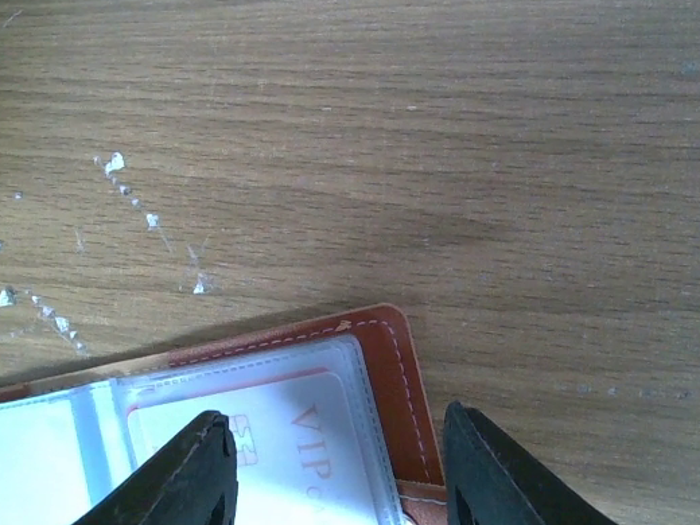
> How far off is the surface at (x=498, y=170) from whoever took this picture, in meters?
~0.115 m
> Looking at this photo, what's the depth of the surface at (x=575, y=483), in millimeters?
~112 mm
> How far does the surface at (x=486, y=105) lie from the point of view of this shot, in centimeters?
~11.5 cm
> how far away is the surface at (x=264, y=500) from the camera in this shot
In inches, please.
~4.5 in
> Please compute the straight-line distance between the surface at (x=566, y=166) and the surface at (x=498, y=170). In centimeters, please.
~1.4 cm
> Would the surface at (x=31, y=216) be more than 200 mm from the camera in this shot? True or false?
false
